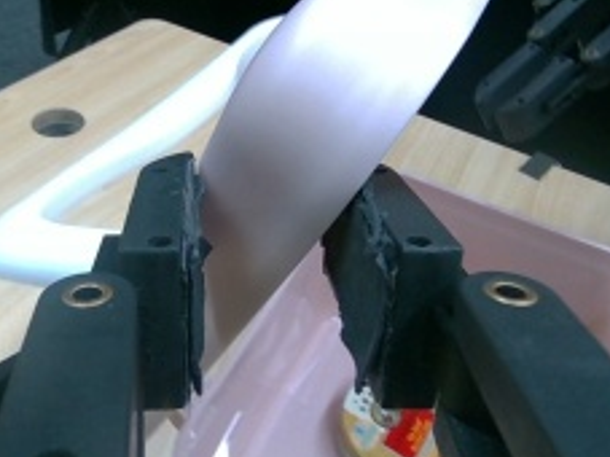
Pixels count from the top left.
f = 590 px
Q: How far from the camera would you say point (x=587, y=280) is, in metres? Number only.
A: 0.338
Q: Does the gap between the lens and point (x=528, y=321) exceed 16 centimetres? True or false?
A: false
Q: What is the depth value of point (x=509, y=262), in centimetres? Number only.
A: 35.2
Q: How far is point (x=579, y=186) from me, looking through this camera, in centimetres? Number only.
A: 58.8
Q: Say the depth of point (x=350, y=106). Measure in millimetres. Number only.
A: 92
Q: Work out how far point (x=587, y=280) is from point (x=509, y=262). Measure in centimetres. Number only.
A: 3.9
